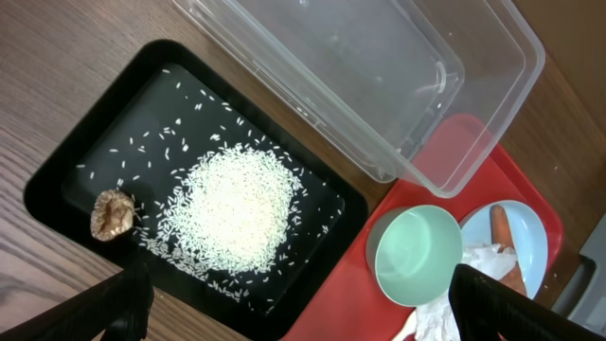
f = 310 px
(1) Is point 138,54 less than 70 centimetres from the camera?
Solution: yes
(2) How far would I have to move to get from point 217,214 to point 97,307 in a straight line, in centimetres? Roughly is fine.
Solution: around 25 centimetres
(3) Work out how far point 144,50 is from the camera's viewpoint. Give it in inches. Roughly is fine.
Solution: around 11 inches
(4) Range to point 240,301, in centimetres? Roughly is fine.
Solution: around 34 centimetres
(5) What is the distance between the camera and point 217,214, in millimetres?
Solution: around 321 millimetres
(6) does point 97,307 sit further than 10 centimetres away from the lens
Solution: no
